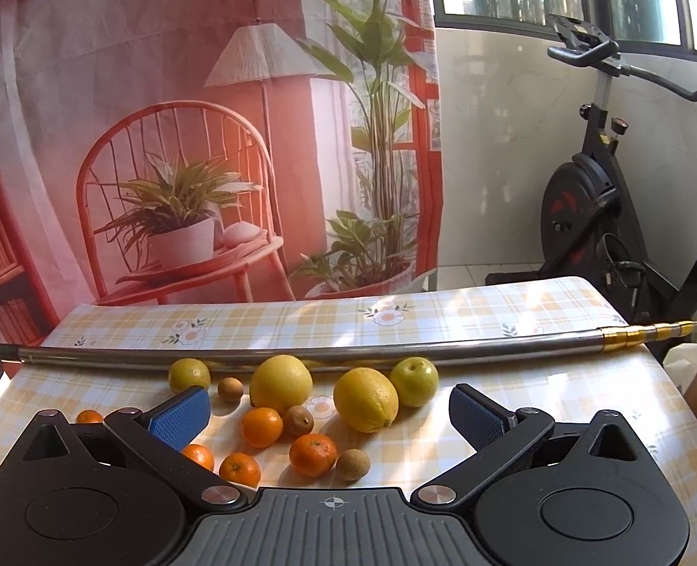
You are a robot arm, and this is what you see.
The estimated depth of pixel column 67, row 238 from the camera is 54.3 cm.
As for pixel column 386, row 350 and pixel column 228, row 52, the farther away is pixel column 228, row 52.
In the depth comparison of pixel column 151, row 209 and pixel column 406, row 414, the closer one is pixel column 406, row 414.
